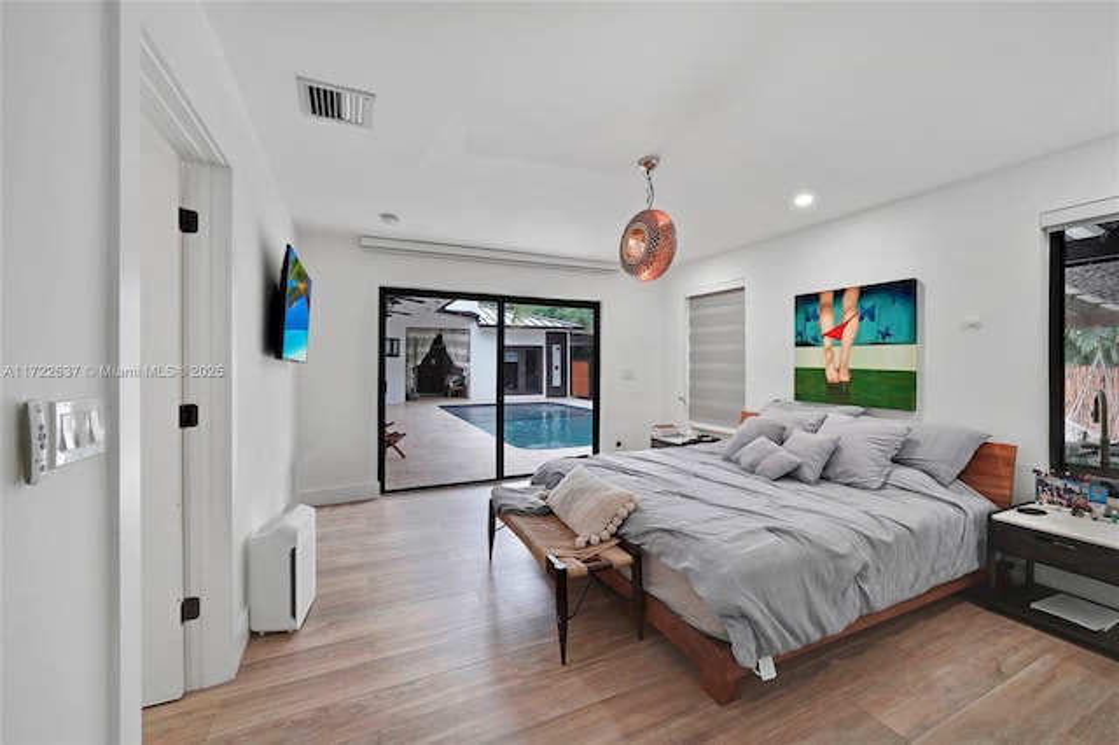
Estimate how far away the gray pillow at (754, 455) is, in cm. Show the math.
Edge pixels: (739, 467), (771, 440)
Real span ≈ 30.1 cm
Span in the image = sqrt((771 - 739)^2 + (467 - 440)^2) = 42 px
Focal length ≈ 450 px
Distance = focal length * real span / span in the image = 450 * 30.1 / 42 = 322.5 cm
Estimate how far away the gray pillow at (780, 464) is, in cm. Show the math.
Edge pixels: (758, 476), (792, 453)
Real span ≈ 27.2 cm
Span in the image = sqrt((792 - 758)^2 + (476 - 453)^2) = 41 px
Distance = focal length * real span / span in the image = 450 * 27.2 / 41 = 298.5 cm
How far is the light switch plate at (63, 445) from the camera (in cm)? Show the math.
Edge pixels: (33, 400), (33, 484)
Real span ≈ 14.7 cm
Span in the image = 484 - 400 = 84 px
Distance = focal length * real span / span in the image = 450 * 14.7 / 84 = 78.8 cm
